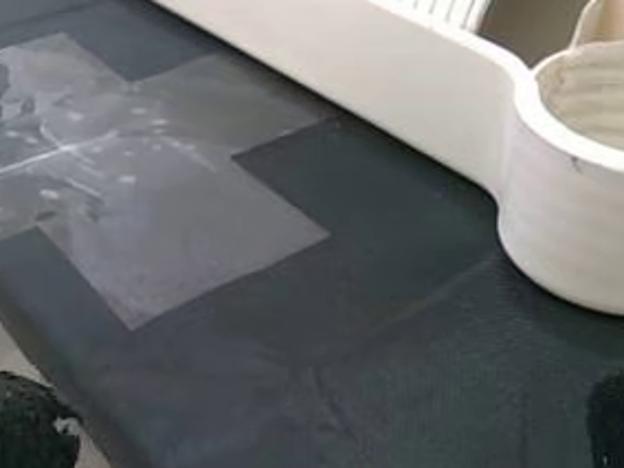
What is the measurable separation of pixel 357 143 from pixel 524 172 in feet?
0.262

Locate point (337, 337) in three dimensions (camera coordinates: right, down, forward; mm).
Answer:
(6, 26, 225)

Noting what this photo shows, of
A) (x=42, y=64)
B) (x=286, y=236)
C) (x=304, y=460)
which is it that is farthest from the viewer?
(x=42, y=64)

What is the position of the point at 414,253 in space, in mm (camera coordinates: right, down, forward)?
(27, 6, 248)

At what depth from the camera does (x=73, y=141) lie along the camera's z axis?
0.299m

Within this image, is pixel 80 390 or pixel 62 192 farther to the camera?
pixel 62 192

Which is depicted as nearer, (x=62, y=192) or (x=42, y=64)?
(x=62, y=192)

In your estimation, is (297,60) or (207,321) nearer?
(207,321)

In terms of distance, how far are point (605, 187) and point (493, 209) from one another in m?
0.061

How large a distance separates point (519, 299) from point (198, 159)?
11.3 centimetres

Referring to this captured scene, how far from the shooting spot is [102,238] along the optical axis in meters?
0.258

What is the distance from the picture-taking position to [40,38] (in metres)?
0.358

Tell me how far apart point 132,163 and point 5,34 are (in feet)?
0.376

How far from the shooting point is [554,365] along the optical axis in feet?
0.705

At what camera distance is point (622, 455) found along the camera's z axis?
0.099 m

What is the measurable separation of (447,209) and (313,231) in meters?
0.040

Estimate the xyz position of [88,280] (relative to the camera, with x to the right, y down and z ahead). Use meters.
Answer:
(-0.062, 0.013, 0.243)

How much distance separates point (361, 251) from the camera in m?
0.250

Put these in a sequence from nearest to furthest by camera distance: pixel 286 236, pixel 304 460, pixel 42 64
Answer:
pixel 304 460 < pixel 286 236 < pixel 42 64

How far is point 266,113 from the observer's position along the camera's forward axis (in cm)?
30.9

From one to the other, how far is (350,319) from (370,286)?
0.013 m

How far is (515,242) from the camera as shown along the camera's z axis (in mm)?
234

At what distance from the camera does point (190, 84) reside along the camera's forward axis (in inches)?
12.85
